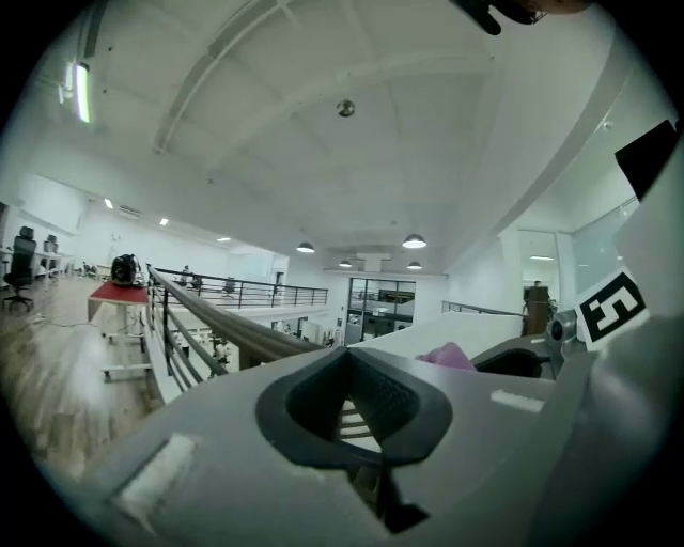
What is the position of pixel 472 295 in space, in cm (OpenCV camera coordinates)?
(315.8, 64.9, 333.0)

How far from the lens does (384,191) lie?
145.16 inches

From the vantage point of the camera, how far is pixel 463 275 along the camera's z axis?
13.699 feet

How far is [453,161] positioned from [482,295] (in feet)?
8.97

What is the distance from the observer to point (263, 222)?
15.706 ft

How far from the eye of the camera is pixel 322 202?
446.4 centimetres

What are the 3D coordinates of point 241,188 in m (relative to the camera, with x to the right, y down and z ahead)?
(-2.872, -2.247, 3.775)

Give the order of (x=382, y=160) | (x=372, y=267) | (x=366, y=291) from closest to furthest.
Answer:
(x=382, y=160) → (x=372, y=267) → (x=366, y=291)

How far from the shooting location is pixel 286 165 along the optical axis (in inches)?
121.84

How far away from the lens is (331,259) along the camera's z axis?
8.68 metres

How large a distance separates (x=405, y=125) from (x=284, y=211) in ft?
14.34

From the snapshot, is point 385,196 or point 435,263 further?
point 435,263

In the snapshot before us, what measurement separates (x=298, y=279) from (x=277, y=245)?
1979 mm

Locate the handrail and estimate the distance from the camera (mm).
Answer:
(219, 322), 404 mm

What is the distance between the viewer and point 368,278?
317.19 inches

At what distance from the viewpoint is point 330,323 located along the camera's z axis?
836.8 cm

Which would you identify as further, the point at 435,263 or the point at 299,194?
the point at 435,263

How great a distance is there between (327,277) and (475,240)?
731.5cm
